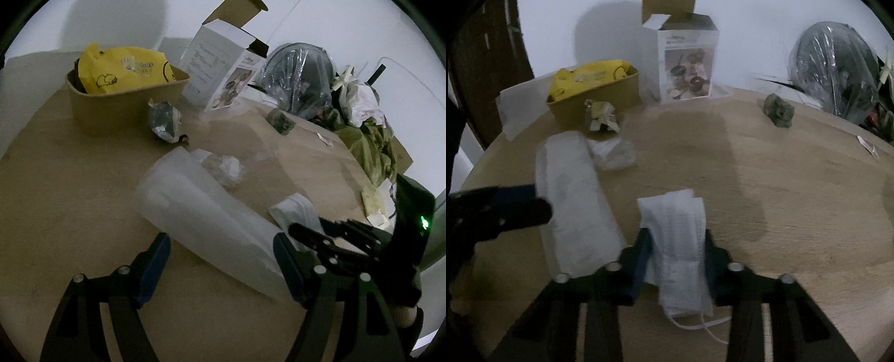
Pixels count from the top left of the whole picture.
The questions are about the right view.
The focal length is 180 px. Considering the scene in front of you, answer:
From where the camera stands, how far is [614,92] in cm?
23.4

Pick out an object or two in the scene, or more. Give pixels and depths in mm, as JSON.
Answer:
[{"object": "mask", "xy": [677, 239], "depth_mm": 107}, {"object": "bin", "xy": [601, 94], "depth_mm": 228}, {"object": "roll", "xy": [575, 202], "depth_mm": 131}]

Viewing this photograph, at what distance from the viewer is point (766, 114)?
0.795 ft

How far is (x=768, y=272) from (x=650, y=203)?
0.103 metres

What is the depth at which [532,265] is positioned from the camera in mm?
114

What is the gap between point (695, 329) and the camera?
85 millimetres

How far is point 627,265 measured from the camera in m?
0.077

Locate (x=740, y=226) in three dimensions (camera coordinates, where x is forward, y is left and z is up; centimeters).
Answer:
(13.3, -5.6, -3.7)

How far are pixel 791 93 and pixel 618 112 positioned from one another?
1.892 feet

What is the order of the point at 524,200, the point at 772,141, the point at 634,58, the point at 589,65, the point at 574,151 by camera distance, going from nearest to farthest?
the point at 524,200
the point at 574,151
the point at 772,141
the point at 589,65
the point at 634,58

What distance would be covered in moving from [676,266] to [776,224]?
0.308 ft

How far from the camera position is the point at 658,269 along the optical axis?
10.0cm

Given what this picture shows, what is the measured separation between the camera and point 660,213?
11.5cm

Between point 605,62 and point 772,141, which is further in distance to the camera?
point 605,62

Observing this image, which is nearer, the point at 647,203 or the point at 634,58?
the point at 647,203

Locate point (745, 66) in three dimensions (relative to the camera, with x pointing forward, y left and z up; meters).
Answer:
(0.464, -0.249, 0.392)

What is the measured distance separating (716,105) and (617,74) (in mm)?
171

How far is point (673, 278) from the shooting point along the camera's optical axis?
0.312 feet
